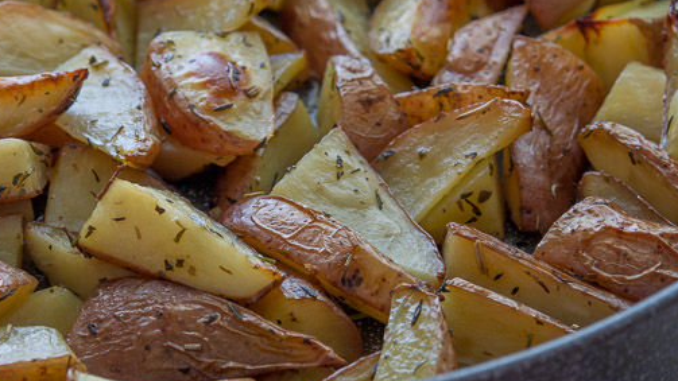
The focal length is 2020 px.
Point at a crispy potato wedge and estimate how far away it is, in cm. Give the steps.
Pixel: (182, 338)
Opposite edges: (74, 325), (339, 357)
Apparent size = √((339 - 74)² + (357 - 325)²) = 267 px
Physical size ≈ 6.6 cm
Distance = focal length · physical size / apparent size = 2020 · 6.6 / 267 = 49.9 cm
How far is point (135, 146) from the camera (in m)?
0.543
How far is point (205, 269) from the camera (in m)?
0.511
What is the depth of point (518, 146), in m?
0.557
